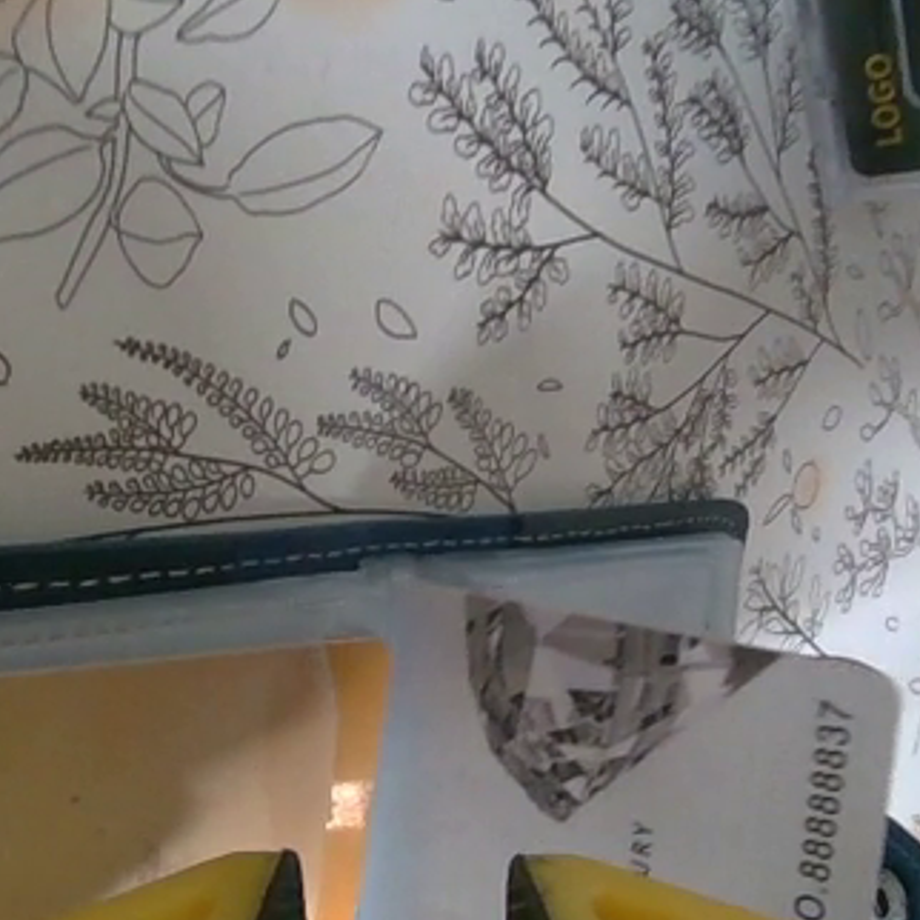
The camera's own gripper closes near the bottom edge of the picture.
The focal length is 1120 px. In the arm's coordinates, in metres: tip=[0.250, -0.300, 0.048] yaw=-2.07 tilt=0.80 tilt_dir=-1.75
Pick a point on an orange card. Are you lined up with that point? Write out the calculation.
Orange card: pixel (95, 810)
Going straight down, the gripper lands at: (248, 812)
Error right in the picture ≈ -0.016 m
Error up in the picture ≈ 0.007 m
Picture right, in the arm's axes = (cos(yaw), sin(yaw)) = (cos(-2.07), sin(-2.07)) = (-0.479, -0.878)
Picture up, in the arm's axes = (-sin(yaw), cos(yaw)) = (0.878, -0.479)
Move = error right × picture right + error up × picture up = -0.016 × (-0.479, -0.878) + 0.007 × (0.878, -0.479) = (0.014, 0.011) m
Target = tip + move = (0.250, -0.300) + (0.014, 0.011) = (0.264, -0.289) m
Length of the move = √(0.014² + 0.011²) = 0.018 m
Lined up (within 0.02 m)? 0.018 < 0.02, so yes
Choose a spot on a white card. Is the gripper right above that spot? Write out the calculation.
White card: pixel (692, 752)
Going straight down, the gripper lands at: (248, 812)
Error right in the picture ≈ 0.026 m
Error up in the picture ≈ 0.009 m
Picture right, in the arm's axes = (cos(yaw), sin(yaw)) = (cos(-2.07), sin(-2.07)) = (-0.479, -0.878)
Picture up, in the arm's axes = (-sin(yaw), cos(yaw)) = (0.878, -0.479)
Move = error right × picture right + error up × picture up = 0.026 × (-0.479, -0.878) + 0.009 × (0.878, -0.479) = (-0.005, -0.027) m
Target = tip + move = (0.250, -0.300) + (-0.005, -0.027) = (0.245, -0.327) m
Length of the move = √((-0.005)² + (-0.027)²) = 0.027 m
Lined up (within 0.02 m)? 0.027 ≥ 0.02, so no
